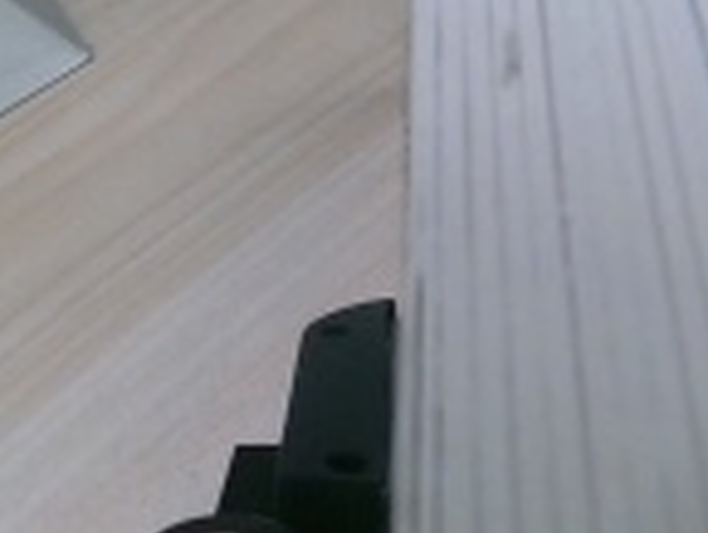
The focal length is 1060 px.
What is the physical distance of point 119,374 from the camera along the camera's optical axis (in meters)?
0.193

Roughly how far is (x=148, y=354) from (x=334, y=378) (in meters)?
0.108

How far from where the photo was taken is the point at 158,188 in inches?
8.84

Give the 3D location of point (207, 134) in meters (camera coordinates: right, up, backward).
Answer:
(-0.032, 0.028, -0.236)

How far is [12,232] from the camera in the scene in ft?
0.712

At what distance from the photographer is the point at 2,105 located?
0.793ft

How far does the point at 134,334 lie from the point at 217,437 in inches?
1.13

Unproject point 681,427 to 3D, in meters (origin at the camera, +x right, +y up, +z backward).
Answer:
(0.016, -0.008, -0.052)

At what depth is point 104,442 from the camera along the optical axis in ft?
0.604

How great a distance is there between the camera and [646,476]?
0.050 m

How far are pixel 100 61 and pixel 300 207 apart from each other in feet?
0.222

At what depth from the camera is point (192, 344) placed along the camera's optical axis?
198 millimetres

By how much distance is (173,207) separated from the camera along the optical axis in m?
0.221

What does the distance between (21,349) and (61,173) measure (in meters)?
0.046

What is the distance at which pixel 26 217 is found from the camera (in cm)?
22.0

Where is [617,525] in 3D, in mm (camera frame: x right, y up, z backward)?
(12, -12, -48)

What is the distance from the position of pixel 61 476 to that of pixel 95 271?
4.6cm
